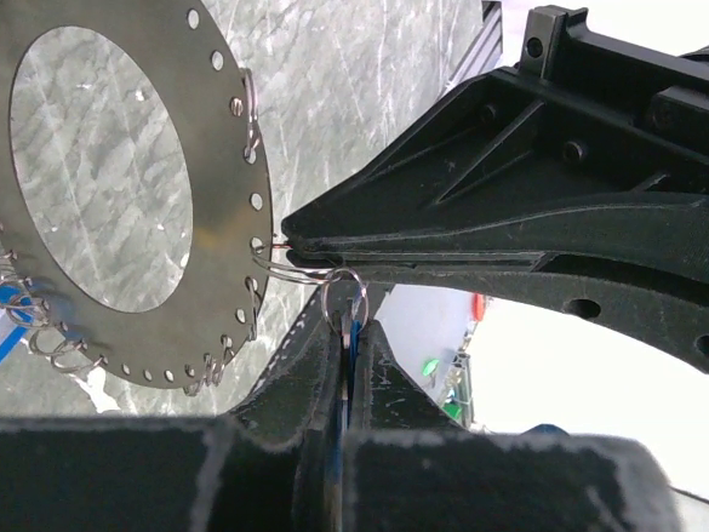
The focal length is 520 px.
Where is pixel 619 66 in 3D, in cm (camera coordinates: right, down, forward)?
(7.3, -5.5, 14.0)

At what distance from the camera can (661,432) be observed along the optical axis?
197.3cm

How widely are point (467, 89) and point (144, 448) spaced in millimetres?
145

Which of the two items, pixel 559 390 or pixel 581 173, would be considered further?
pixel 559 390

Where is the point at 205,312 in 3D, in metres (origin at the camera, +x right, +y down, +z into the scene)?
(-0.043, 0.013, 0.153)

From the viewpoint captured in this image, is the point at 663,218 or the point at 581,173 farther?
the point at 581,173

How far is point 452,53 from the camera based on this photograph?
594 millimetres

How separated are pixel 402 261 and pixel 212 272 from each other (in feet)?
0.175

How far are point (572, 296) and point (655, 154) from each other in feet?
0.135

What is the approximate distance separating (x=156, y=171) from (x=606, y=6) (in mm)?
602

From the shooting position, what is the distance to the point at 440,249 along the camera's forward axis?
13.2 centimetres

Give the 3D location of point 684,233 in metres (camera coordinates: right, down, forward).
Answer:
(0.075, -0.007, 0.115)

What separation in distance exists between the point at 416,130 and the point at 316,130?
0.257 metres

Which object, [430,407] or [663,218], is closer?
[430,407]

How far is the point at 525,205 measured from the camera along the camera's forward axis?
0.133 meters

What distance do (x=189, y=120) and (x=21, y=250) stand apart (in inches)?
4.62

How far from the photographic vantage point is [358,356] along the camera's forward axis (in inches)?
4.32

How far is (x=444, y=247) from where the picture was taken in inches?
5.18

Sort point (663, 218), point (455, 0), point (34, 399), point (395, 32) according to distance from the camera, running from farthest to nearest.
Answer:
point (455, 0) > point (395, 32) > point (34, 399) > point (663, 218)

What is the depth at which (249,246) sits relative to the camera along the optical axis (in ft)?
0.456

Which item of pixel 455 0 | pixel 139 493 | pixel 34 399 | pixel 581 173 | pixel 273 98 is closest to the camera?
pixel 139 493

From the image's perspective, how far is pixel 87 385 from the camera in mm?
272

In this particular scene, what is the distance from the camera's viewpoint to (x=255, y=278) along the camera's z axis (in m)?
0.141
